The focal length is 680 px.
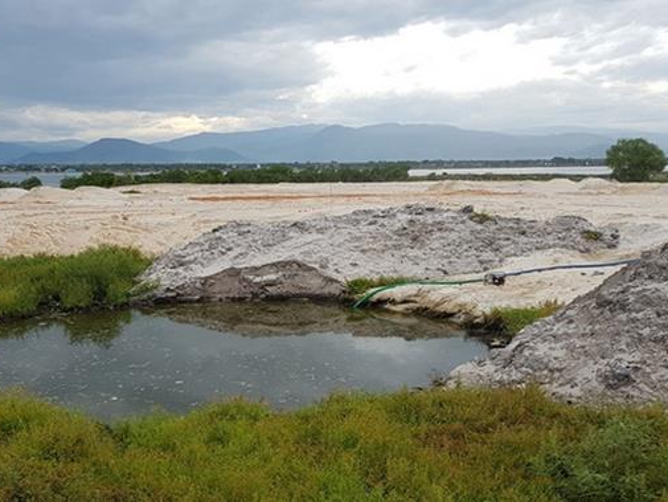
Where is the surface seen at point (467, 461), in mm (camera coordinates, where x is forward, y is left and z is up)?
(6540, -1233, -1964)

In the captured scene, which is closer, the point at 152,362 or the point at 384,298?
the point at 152,362

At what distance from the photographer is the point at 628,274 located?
33.9ft

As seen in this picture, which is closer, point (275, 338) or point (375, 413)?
point (375, 413)

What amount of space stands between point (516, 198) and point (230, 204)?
1449cm

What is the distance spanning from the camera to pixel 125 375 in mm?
10321

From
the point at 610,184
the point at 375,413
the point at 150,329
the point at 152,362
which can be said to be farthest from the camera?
the point at 610,184

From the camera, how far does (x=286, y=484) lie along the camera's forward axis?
5996 millimetres

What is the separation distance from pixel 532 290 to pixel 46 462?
11218mm

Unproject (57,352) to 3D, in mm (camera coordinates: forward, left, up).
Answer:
(11557, 4838, -1786)

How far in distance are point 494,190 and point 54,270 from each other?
30480mm

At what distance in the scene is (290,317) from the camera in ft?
47.5

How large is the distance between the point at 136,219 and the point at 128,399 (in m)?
17.0

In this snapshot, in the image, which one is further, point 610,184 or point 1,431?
point 610,184

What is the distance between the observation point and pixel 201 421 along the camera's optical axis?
24.6 feet

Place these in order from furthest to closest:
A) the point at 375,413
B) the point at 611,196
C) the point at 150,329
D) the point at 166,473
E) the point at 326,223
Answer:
the point at 611,196 > the point at 326,223 > the point at 150,329 > the point at 375,413 > the point at 166,473

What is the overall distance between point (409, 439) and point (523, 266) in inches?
424

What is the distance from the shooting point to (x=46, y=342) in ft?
40.2

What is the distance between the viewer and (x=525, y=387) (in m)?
8.48

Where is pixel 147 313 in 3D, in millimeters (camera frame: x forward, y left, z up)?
(14663, 4092, -1364)

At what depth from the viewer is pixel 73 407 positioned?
8.82m

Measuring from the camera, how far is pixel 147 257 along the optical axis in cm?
1870

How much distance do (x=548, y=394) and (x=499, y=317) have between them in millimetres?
4899
